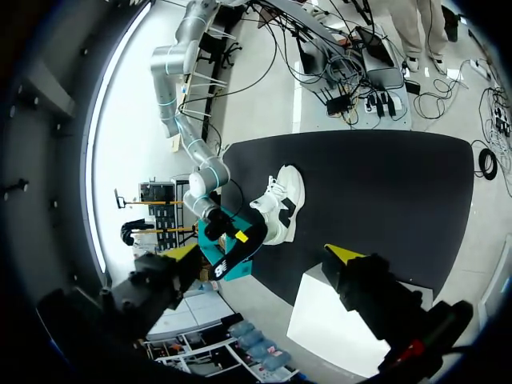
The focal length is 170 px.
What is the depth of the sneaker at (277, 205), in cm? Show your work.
Real size ≈ 23.4 cm
Endpoints: (277, 178), (277, 244)
Size in the image = 244 - 178 = 66 px
Depth = focal length · real size / size in the image = 170 · 23.4 / 66 = 60.3 cm
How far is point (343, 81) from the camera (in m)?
0.948
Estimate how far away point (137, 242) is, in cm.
274.1
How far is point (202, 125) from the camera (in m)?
3.435
